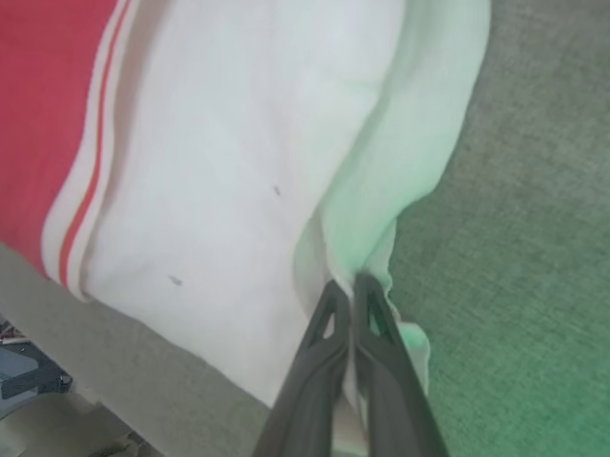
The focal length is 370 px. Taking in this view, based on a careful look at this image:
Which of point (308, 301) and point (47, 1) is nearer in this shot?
point (308, 301)

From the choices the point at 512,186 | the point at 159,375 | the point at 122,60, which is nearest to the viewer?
the point at 512,186

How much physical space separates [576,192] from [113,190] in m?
0.132

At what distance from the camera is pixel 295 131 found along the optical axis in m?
0.095

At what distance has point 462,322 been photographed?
0.323 ft

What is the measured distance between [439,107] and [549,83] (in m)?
0.026

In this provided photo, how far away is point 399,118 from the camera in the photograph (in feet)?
0.290

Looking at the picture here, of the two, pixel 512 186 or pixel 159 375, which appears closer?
pixel 512 186

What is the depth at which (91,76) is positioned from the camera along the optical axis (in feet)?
0.400

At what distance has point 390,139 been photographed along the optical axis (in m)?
0.090

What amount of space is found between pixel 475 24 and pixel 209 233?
0.291 ft

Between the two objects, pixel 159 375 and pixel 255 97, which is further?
pixel 159 375

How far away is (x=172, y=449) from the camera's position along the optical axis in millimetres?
150

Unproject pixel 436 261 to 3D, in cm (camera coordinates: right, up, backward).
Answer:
(3.6, -0.9, -9.8)

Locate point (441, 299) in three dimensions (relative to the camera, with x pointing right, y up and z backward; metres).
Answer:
(0.038, -0.020, -0.100)

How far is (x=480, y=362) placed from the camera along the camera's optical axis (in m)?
0.098

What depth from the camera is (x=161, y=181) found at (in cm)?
11.6

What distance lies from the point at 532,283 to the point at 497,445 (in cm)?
4.9

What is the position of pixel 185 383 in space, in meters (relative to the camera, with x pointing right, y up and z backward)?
(-0.044, -0.058, -0.144)

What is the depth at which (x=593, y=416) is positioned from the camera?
0.089 metres

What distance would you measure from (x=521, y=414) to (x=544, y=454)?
0.013m

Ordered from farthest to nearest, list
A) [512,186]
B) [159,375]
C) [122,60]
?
1. [159,375]
2. [122,60]
3. [512,186]

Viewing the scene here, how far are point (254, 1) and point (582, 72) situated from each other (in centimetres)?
8.4
